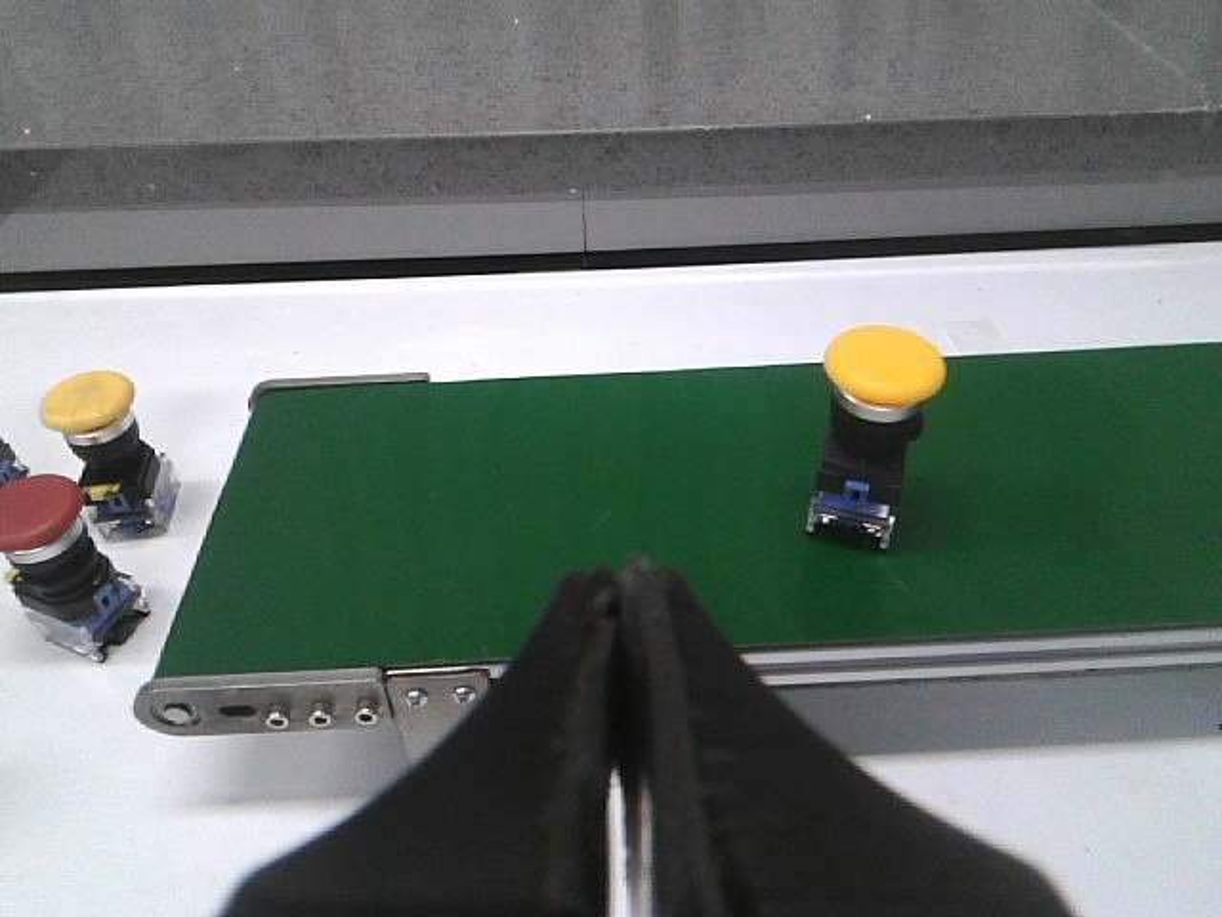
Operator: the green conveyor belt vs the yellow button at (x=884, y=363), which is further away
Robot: green conveyor belt
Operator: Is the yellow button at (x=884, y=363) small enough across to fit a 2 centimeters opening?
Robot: No
